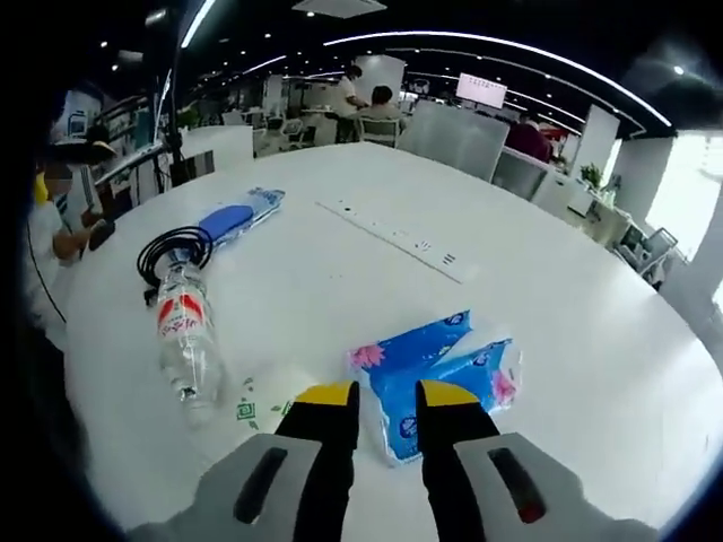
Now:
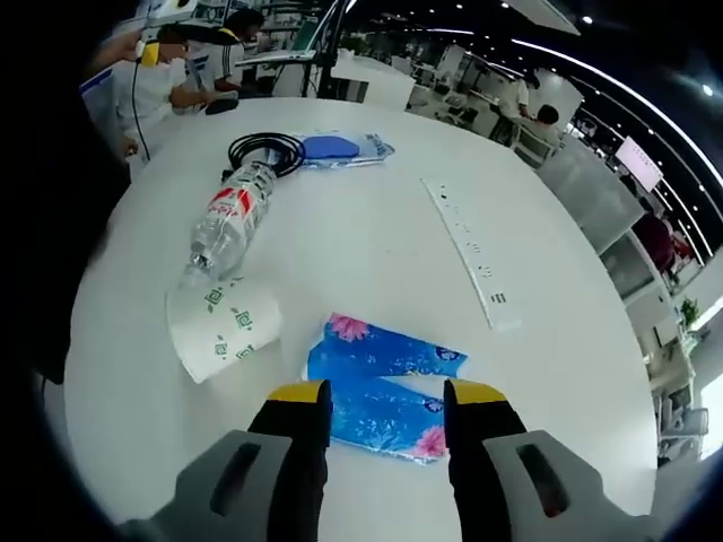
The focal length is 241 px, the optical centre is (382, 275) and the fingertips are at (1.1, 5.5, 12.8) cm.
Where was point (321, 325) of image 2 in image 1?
[349, 369]
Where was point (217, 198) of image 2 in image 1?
[162, 318]
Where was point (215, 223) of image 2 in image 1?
[179, 342]
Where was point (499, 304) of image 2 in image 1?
[452, 262]
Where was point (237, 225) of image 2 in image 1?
[202, 332]
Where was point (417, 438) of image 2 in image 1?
[490, 389]
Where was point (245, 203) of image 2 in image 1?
[194, 307]
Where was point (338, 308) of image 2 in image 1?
[344, 347]
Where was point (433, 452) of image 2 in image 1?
[507, 392]
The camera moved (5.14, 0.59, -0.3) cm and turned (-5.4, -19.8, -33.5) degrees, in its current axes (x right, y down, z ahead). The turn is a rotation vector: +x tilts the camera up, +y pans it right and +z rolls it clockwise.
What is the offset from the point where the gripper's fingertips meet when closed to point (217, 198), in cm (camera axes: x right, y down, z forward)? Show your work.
Same point in image 1: (162, 318)
Lens distortion: too large to triangulate
Depth by eye ≈ 19.2 cm
Right of the camera ≈ -16.7 cm
Down from the camera ≈ -7.8 cm
Offset = (right, down, depth) - fingertips = (-16.7, -7.8, 19.2) - (1.1, 5.5, 12.8) = (-17.8, -13.3, 6.4) cm
Between the fingers? no
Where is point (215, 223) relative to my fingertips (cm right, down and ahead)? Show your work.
Same point in image 1: (179, 342)
Lens distortion: too large to triangulate
Depth by eye ≈ 17.8 cm
Right of the camera ≈ -15.3 cm
Down from the camera ≈ -4.8 cm
Offset = (right, down, depth) - fingertips = (-15.3, -4.8, 17.8) - (1.1, 5.5, 12.8) = (-16.4, -10.3, 5.0) cm
Between the fingers? no
